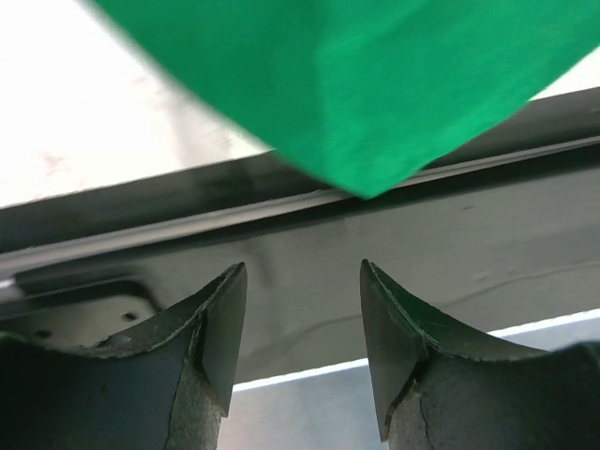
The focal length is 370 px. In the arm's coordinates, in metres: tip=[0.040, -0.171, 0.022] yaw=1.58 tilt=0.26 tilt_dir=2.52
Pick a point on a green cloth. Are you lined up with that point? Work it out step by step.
Green cloth: at (361, 89)
Where the gripper would land: (295, 245)
Gap right in the picture ≈ 0.024 m
Gap up in the picture ≈ 0.068 m
Picture right, in the arm's axes = (cos(yaw), sin(yaw)) = (cos(1.58), sin(1.58)) = (-0.009, 1.000)
Picture up, in the arm's axes = (-sin(yaw), cos(yaw)) = (-1.000, -0.009)
Move = gap right × picture right + gap up × picture up = 0.024 × (-0.009, 1.000) + 0.068 × (-1.000, -0.009) = (-0.068, 0.023) m
New position = tip + move = (0.040, -0.171) + (-0.068, 0.023) = (-0.028, -0.148) m
Length of the move = √((-0.068)² + 0.023²) = 0.072 m
Lined up (within 0.02 m)? 0.072 ≥ 0.02, so no
